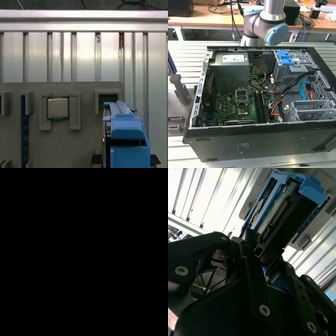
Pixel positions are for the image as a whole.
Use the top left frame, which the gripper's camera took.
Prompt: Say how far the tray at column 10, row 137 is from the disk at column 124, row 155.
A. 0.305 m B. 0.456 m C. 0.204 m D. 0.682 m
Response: A

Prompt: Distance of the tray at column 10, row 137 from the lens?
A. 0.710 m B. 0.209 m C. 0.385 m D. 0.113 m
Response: C

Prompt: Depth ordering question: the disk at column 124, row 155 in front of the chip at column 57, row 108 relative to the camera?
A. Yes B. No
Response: A

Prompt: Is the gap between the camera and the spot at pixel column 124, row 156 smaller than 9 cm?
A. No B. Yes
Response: A

